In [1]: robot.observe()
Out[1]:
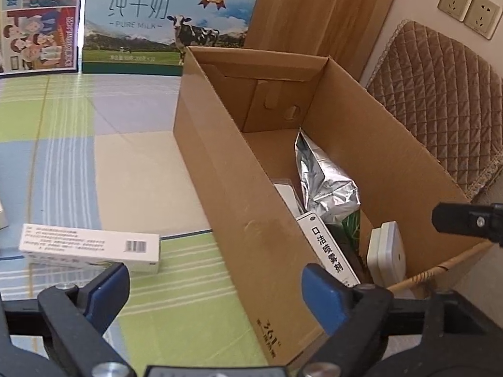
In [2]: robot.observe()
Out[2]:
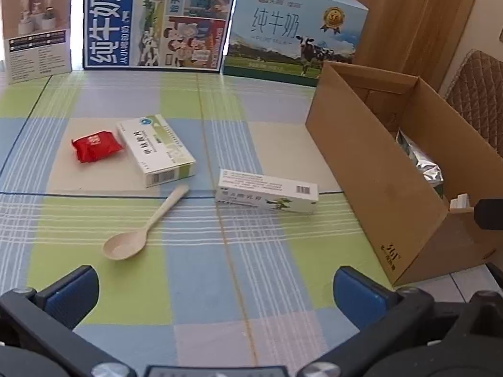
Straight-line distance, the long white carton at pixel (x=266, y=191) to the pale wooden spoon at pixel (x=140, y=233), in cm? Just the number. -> 15.5
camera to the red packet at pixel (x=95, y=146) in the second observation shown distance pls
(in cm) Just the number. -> 45.9
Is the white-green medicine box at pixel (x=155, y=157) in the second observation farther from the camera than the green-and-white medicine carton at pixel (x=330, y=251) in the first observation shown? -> Yes.
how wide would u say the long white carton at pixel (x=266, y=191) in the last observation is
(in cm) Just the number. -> 4.1
